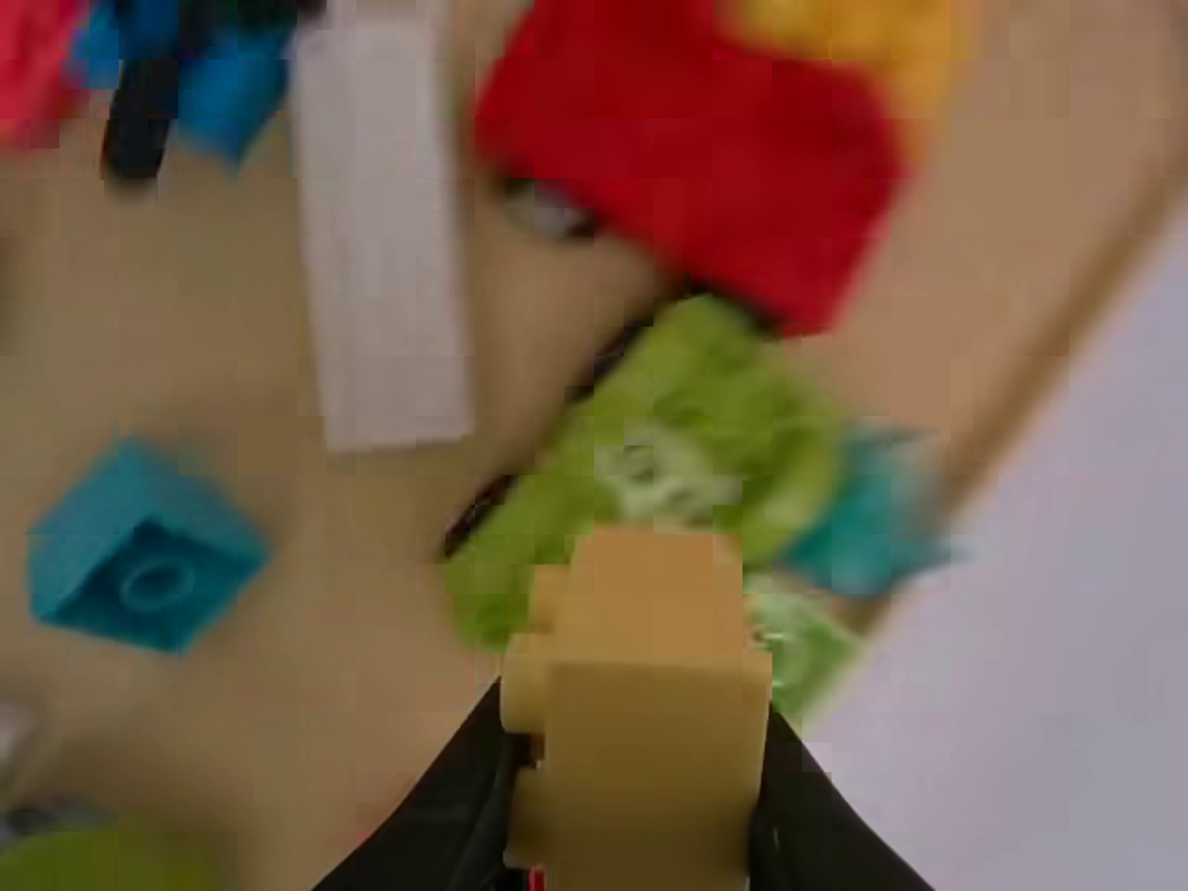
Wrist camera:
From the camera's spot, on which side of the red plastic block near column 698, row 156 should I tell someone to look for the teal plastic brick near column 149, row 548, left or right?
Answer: Left
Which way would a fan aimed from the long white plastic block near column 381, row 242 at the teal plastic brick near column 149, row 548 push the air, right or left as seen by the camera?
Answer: Left
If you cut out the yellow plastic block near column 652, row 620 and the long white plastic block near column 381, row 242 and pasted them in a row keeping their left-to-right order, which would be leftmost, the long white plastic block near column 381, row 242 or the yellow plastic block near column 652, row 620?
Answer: The long white plastic block
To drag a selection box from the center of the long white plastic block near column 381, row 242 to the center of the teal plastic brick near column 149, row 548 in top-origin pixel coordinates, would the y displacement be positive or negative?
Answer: Positive
